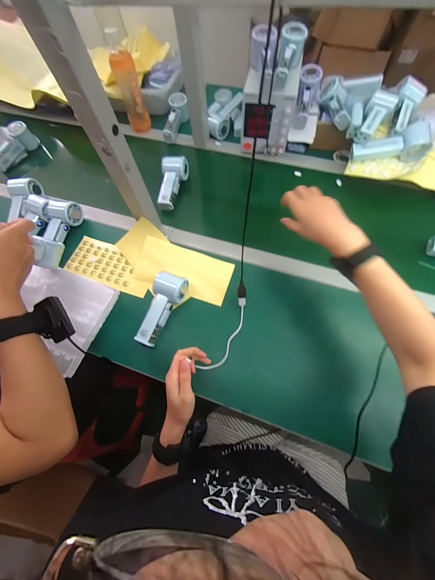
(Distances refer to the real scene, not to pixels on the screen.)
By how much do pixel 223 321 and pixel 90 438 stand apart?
0.686m

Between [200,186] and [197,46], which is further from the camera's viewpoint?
[200,186]

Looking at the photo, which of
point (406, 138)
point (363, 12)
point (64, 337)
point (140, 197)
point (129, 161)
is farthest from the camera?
point (363, 12)

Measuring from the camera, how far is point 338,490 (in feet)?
1.427

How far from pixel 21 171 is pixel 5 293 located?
2.331ft

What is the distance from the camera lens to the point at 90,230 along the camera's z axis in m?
0.619

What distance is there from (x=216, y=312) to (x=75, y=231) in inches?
17.25

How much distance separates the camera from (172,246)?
0.532 metres

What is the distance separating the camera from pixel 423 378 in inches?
11.04

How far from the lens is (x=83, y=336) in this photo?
0.457 metres

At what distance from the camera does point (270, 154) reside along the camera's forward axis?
0.649 meters

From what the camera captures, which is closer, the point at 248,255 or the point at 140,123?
the point at 248,255

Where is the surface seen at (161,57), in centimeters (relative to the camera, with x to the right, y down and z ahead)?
(-18.7, -77.5, 74.6)

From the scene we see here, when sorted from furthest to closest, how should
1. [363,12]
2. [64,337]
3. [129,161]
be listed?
1. [363,12]
2. [129,161]
3. [64,337]

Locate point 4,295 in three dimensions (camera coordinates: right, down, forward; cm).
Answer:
(-28.9, 0.8, 30.4)

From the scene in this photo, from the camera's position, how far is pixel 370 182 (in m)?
0.610

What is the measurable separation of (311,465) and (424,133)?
772mm

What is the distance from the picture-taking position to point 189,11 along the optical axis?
0.444 meters

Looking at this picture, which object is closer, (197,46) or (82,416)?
(197,46)

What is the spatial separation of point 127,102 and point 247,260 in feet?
1.941

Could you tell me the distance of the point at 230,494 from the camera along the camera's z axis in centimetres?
28.2

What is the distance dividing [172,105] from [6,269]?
2.274ft

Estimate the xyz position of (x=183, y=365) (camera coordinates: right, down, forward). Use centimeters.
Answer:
(-5.6, 12.3, 36.5)
